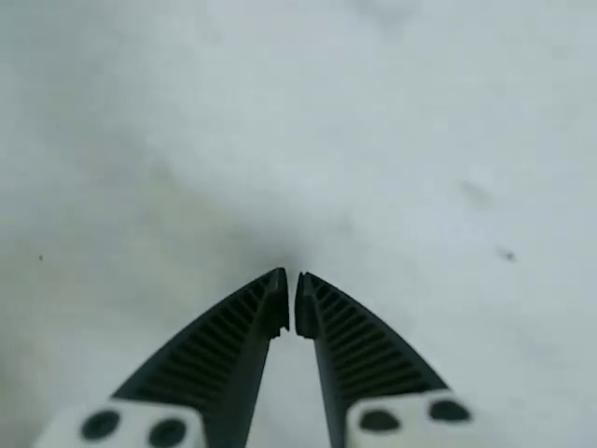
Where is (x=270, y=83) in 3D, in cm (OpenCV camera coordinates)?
(-0.6, -3.4, 10.6)

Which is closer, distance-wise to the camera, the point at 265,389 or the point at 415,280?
the point at 415,280

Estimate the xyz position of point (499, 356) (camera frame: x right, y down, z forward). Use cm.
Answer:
(7.2, 4.8, 14.8)

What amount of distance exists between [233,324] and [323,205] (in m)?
0.042

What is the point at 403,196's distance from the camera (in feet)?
0.394

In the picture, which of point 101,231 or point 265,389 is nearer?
point 101,231

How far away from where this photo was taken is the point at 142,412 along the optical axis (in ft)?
0.252

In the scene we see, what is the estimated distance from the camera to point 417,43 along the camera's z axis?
0.100 m

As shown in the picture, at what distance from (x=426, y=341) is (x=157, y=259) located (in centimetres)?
9.4

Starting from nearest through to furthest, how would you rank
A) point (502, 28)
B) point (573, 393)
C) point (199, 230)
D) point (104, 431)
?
point (104, 431) < point (502, 28) < point (199, 230) < point (573, 393)

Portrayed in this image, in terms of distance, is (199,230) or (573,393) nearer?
(199,230)

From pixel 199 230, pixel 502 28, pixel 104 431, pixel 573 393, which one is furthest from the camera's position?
pixel 573 393

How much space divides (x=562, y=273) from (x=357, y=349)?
7.8 cm

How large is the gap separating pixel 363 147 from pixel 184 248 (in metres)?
0.063

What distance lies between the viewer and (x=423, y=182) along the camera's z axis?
4.63 inches

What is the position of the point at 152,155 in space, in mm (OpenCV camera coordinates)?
(-39, -17, 117)

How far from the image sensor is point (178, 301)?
0.469 feet

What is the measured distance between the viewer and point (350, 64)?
0.339 feet

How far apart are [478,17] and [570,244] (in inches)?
2.83

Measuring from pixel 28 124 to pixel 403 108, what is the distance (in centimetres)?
10.0

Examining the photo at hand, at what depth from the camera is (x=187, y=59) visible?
10.4cm

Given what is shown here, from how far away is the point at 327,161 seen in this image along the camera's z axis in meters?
0.116

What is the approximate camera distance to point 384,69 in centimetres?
10.3
